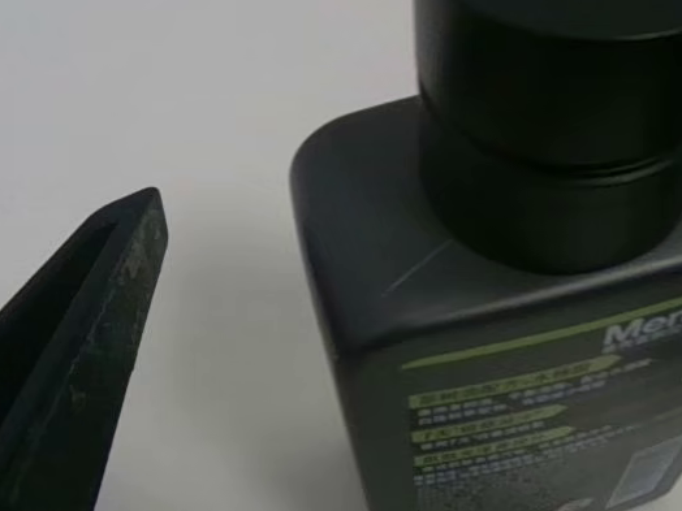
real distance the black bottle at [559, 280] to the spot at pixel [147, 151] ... 7.2 inches
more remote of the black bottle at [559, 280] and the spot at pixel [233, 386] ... the spot at pixel [233, 386]
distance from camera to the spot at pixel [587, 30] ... 2.6 inches
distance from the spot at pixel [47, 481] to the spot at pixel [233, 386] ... 4.9 inches
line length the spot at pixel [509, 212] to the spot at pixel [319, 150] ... 1.2 inches
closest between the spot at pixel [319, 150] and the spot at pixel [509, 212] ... the spot at pixel [509, 212]
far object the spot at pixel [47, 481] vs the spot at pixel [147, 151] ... the spot at pixel [147, 151]
